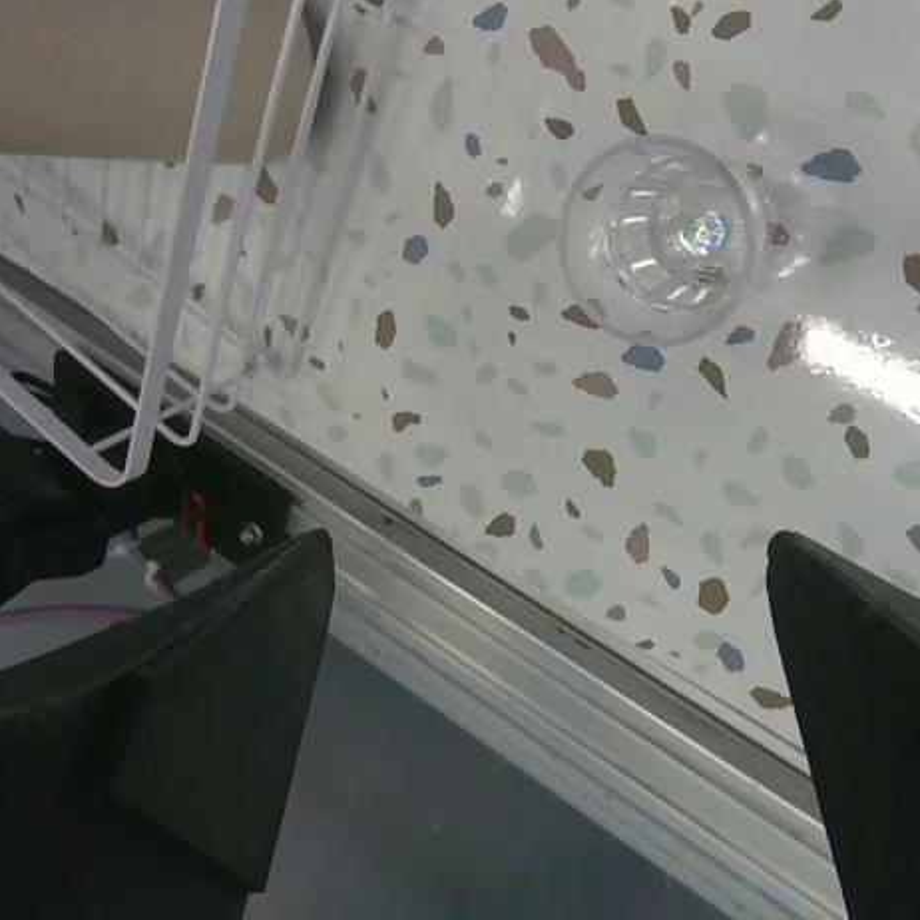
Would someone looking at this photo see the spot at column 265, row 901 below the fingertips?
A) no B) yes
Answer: B)
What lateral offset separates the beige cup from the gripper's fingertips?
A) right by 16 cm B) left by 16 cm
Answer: B)
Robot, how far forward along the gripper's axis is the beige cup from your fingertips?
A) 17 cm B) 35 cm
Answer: A)
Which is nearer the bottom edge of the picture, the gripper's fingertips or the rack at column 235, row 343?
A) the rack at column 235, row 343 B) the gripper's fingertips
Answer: B)
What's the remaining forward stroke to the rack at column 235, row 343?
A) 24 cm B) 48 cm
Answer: A)
